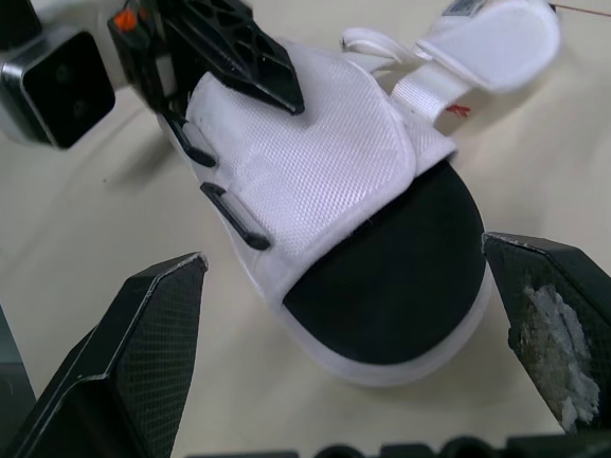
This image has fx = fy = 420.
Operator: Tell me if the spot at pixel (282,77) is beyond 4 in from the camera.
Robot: yes
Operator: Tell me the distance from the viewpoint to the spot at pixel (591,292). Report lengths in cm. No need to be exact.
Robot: 6
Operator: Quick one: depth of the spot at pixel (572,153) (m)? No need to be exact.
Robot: 0.20
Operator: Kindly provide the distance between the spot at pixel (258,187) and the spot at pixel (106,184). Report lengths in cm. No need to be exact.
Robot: 15
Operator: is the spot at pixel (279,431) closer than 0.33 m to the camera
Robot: yes
